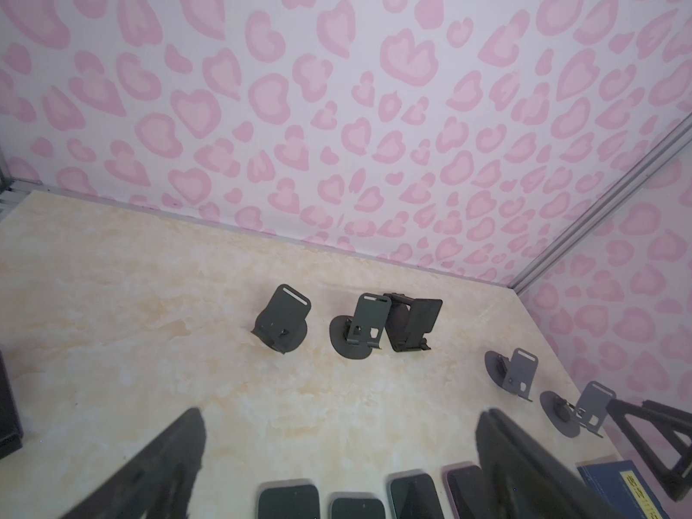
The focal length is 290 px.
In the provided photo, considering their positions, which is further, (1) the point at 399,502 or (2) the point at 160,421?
(1) the point at 399,502

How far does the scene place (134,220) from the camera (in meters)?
0.507

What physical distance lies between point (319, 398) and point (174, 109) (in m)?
0.479

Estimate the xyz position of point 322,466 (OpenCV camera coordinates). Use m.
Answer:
(-0.030, 0.248, 0.371)

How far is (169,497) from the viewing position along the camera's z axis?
0.253ft

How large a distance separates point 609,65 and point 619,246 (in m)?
0.385

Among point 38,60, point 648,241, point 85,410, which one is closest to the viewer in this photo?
point 85,410

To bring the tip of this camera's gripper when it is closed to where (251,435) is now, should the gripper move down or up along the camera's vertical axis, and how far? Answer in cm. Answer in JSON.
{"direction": "down", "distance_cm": 15.6}

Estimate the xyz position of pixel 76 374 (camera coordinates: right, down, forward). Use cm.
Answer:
(-31.5, 12.6, 33.3)

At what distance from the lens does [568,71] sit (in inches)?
20.26

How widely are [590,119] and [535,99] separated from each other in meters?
0.140

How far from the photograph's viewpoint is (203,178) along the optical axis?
54.0cm

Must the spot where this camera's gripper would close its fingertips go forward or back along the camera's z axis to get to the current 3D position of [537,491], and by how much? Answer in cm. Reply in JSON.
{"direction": "back", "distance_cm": 2.4}

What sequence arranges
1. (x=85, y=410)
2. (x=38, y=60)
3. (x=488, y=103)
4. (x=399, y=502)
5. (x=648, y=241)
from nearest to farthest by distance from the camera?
(x=85, y=410) → (x=399, y=502) → (x=38, y=60) → (x=488, y=103) → (x=648, y=241)

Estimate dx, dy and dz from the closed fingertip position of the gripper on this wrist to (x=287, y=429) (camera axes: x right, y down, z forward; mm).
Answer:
(-75, 159, 289)

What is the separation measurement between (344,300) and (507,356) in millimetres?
393

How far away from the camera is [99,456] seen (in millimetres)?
296

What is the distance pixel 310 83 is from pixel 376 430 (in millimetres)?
513

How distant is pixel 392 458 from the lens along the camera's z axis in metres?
0.412

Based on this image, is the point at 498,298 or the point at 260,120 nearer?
the point at 260,120

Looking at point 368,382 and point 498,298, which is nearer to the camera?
point 368,382

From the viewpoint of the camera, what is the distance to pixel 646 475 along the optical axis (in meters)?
0.602

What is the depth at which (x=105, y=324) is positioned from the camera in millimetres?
381

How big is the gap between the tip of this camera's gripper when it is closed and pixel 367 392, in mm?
400

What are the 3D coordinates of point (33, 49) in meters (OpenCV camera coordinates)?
(-0.426, -0.268, 0.387)

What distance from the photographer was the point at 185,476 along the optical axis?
8.2 centimetres

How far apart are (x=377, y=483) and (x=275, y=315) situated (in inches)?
9.85
